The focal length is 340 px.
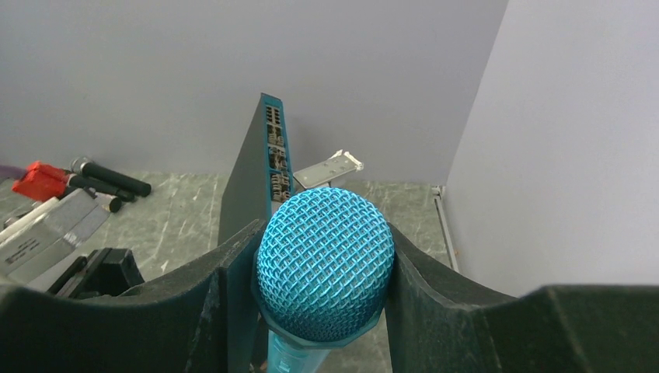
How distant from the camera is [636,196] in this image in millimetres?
335

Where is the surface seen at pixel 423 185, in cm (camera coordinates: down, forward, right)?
(0.1, 89.3, 23.2)

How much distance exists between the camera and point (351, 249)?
10.3 cm

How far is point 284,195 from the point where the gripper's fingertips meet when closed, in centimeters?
31.3

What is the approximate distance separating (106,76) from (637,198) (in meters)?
0.93

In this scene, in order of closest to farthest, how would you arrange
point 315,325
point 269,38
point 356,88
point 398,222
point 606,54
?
point 315,325
point 606,54
point 269,38
point 356,88
point 398,222

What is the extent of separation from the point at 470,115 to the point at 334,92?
307 millimetres

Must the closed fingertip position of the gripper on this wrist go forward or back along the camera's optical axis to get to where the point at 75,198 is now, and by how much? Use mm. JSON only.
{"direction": "forward", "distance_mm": 37}

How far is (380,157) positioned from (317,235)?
0.76 m

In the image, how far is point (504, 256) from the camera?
1.909 ft

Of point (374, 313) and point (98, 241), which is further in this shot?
point (98, 241)

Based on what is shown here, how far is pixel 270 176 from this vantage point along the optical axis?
47.5cm

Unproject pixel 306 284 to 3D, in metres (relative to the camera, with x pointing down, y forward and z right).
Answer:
(0.029, 0.098, -0.008)

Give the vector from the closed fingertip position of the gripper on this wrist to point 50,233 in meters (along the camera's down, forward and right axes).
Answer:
(0.005, 0.016, -0.136)

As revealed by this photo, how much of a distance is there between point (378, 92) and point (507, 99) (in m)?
0.25

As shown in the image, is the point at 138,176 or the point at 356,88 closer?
the point at 356,88

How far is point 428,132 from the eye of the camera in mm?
792

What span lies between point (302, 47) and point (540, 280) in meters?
0.58

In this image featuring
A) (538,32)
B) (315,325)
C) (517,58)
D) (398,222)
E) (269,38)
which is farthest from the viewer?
(398,222)

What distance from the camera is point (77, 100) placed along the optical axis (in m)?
0.77

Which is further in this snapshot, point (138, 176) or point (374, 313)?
point (138, 176)

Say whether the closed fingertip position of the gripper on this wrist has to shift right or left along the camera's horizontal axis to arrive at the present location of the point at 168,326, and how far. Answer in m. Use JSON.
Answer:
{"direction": "left", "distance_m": 0.023}

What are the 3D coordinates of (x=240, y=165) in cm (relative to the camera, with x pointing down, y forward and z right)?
(-4.0, 67.7, -19.1)

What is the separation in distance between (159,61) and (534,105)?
713 mm

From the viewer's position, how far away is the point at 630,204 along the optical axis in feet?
1.12

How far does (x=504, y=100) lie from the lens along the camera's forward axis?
605 mm

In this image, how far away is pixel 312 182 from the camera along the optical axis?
49.9 cm
